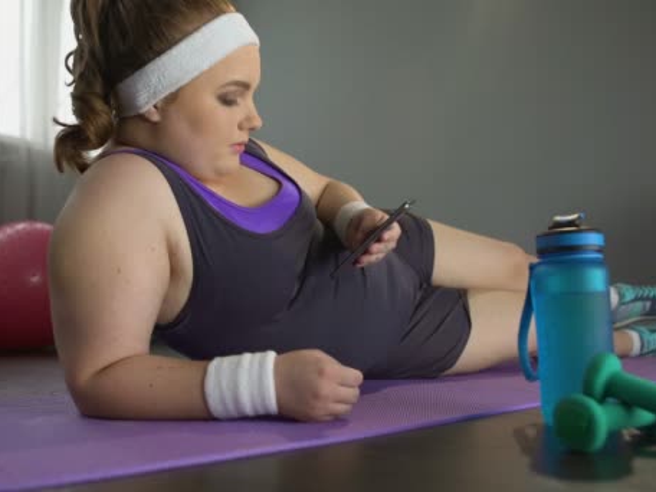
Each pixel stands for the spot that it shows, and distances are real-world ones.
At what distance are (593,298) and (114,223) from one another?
20.3 inches

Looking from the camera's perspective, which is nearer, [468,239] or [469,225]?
[468,239]

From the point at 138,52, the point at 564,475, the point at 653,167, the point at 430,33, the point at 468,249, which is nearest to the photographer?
the point at 564,475

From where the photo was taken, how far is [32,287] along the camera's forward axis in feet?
7.46

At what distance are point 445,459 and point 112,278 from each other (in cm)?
40

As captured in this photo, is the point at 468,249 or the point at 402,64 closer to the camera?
the point at 468,249

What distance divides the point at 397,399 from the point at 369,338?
124 mm

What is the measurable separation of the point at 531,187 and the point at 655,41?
72 cm

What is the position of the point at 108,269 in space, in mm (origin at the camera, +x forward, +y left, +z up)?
(767, 239, -26)

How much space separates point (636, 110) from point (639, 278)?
65 centimetres

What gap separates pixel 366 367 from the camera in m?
1.07

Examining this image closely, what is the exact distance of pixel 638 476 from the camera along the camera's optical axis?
545 millimetres

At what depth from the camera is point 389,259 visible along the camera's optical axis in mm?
1132

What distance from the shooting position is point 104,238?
0.78 m

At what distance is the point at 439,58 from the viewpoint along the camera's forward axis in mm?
3107

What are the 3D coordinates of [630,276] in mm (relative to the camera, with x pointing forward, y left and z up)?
(2647, -1154, -118)

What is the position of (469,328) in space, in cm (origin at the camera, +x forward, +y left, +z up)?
(124, -25, -15)

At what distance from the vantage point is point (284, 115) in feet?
11.5

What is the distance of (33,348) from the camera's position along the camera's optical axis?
251 centimetres

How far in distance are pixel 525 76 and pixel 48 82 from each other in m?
1.98

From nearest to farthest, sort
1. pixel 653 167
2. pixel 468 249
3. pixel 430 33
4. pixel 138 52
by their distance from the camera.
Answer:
1. pixel 138 52
2. pixel 468 249
3. pixel 653 167
4. pixel 430 33

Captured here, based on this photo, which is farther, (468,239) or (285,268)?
(468,239)

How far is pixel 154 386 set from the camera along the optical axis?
0.78 m
